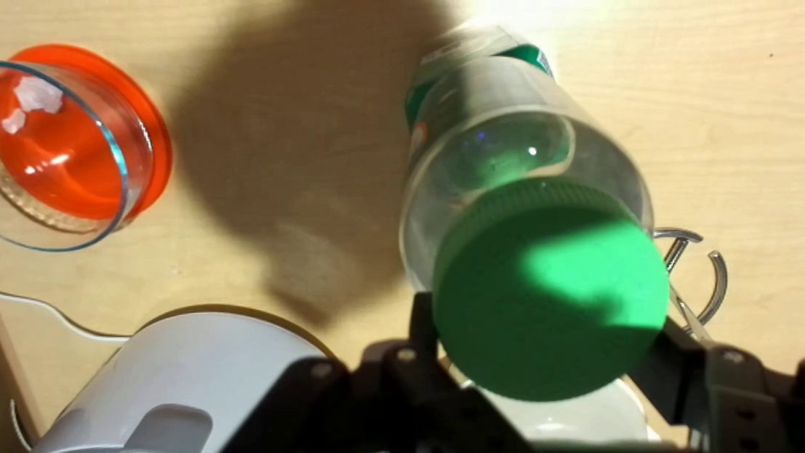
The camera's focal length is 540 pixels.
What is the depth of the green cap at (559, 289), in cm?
12.9
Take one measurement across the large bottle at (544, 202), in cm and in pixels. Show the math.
Actual size ≈ 7.4 cm
Endpoints: (407, 273), (630, 159)
Apparent size = sqrt((630 - 407)^2 + (273 - 159)^2) = 250 px
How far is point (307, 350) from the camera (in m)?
0.536
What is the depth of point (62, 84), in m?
0.387
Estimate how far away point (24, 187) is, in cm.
48.0
